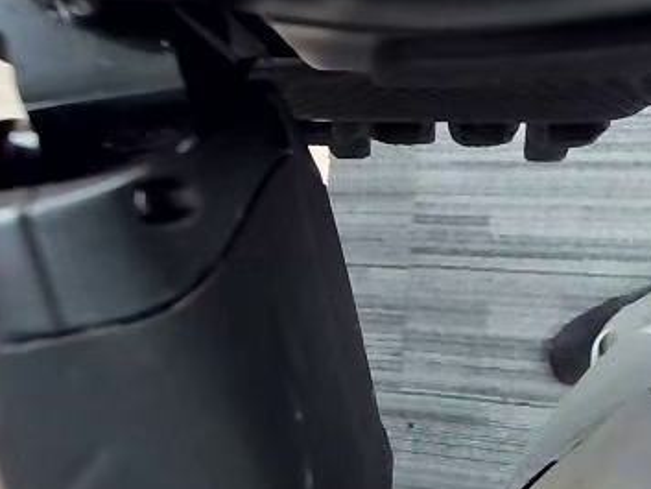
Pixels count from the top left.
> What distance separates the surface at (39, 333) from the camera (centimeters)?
The depth is 5.4 centimeters.
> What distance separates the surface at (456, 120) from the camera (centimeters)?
The depth is 8.4 centimeters.
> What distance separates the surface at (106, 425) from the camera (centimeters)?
The depth is 5.6 centimeters.
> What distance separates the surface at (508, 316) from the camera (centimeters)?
The depth is 59.6 centimeters.
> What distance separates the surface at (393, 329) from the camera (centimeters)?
The depth is 64.2 centimeters.
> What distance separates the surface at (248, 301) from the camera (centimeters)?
The depth is 5.9 centimeters.
